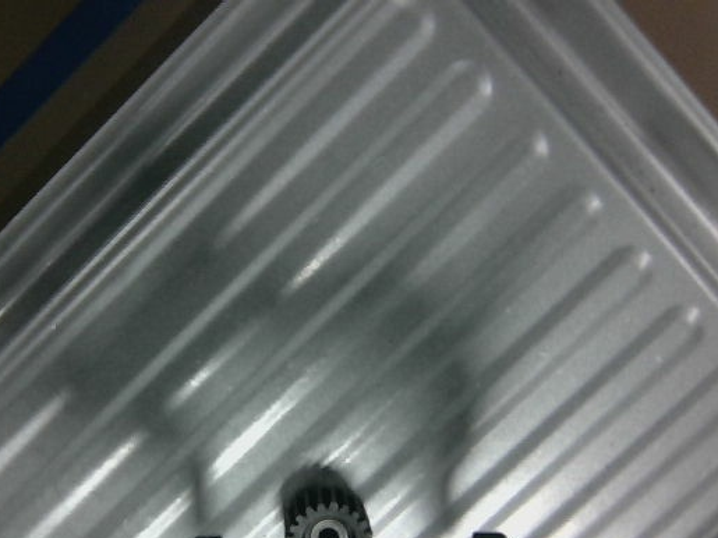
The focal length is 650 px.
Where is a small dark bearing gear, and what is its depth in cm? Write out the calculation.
Location: (328, 526)
Opposite edges: (286, 526), (370, 526)
Span in the image = 370 - 286 = 84 px
Actual span ≈ 2.1 cm
Depth = focal length * actual span / span in the image = 650 * 2.1 / 84 = 16.2 cm
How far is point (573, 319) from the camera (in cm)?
16.2
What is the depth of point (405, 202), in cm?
15.7
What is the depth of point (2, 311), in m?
0.159
